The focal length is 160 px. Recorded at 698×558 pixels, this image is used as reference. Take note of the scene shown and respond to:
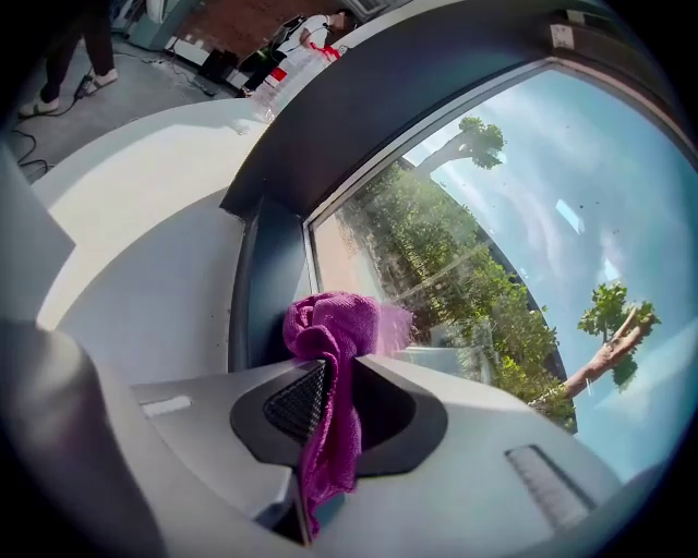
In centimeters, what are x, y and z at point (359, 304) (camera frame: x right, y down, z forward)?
(0.9, 2.0, 11.6)

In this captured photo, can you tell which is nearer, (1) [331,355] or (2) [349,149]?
(1) [331,355]

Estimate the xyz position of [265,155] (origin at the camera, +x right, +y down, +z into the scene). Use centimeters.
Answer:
(-10.3, -15.4, 17.0)

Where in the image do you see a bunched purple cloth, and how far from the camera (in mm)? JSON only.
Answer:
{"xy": [331, 327], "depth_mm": 109}

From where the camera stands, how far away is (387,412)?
0.073 meters

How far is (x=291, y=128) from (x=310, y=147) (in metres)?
0.034

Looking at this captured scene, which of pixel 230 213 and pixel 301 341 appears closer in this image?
pixel 301 341

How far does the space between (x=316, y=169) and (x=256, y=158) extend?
0.081m

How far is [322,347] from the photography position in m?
0.102

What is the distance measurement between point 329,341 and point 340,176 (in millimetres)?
218

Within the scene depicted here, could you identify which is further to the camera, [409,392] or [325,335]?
[325,335]

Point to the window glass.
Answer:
(490,251)

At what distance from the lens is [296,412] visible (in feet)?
0.238

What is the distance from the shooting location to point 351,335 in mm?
108

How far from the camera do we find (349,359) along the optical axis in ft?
0.332

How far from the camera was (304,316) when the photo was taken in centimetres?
12.1

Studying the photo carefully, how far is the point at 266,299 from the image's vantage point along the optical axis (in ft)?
0.458

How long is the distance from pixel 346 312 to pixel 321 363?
0.038 m

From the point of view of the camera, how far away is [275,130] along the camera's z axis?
0.150 meters
